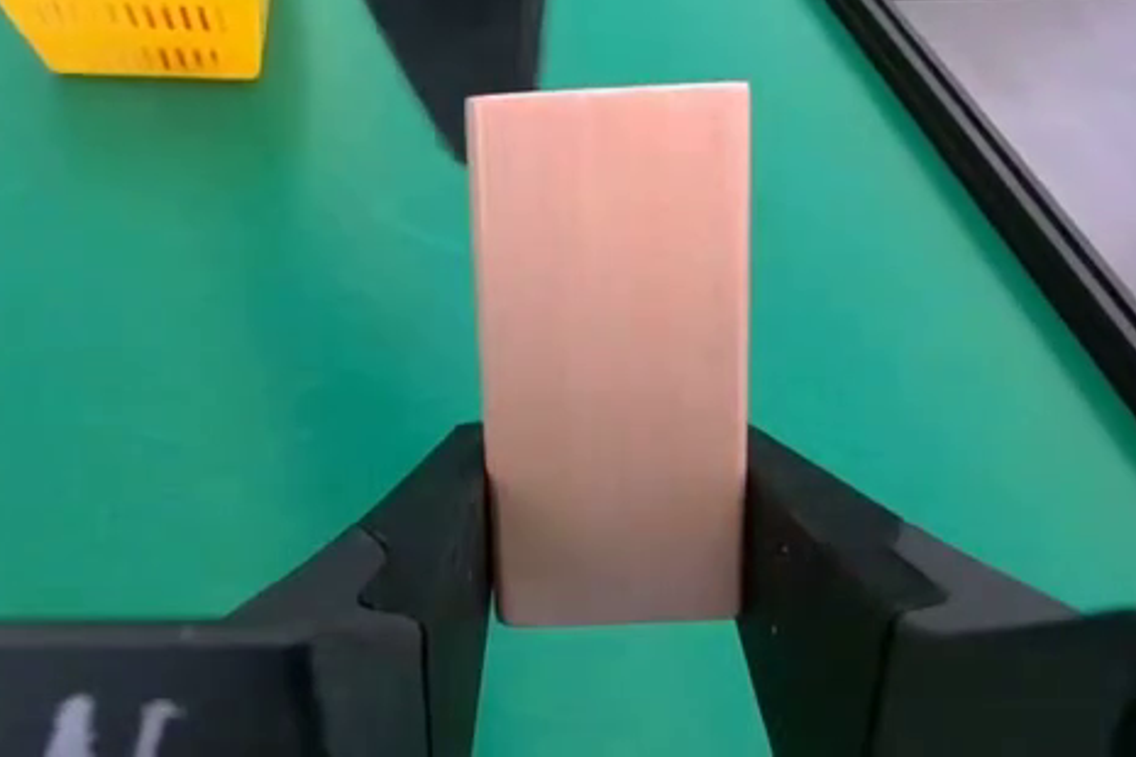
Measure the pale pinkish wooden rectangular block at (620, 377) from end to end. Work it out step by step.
Actual size ≈ 6.0 cm
Edges: (607, 91), (632, 621)
Apparent size = √((632 - 607)² + (621 - 91)²) = 531 px
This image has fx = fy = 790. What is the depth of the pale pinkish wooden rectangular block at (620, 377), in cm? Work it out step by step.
Depth = focal length · actual size / apparent size = 790 · 6.0 / 531 = 8.9 cm
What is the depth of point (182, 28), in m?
0.33
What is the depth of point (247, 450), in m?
0.26
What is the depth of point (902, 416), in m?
0.30
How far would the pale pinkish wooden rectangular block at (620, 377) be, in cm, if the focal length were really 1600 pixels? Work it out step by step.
Depth = focal length · actual size / apparent size = 1600 · 6.0 / 531 = 18.1 cm
